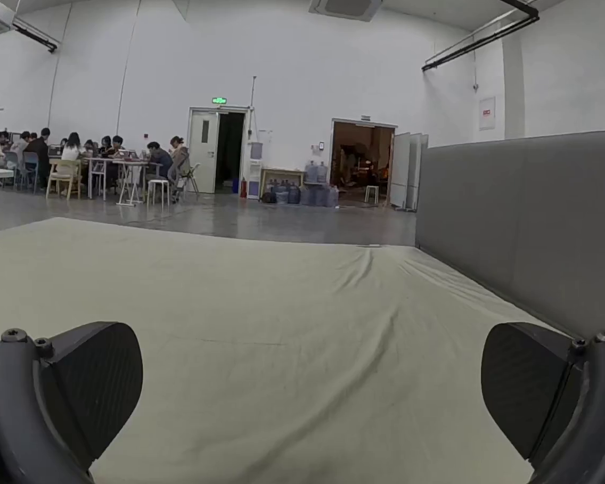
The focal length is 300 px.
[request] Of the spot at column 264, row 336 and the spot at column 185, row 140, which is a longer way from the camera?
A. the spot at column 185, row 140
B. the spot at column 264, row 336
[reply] A.
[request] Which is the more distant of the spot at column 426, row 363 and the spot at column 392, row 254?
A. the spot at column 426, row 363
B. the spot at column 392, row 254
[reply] B.
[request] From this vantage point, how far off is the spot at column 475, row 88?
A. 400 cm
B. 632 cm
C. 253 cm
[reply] B.
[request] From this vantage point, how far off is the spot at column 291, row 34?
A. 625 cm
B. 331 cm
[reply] A.
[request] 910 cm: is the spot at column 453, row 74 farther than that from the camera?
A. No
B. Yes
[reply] A.
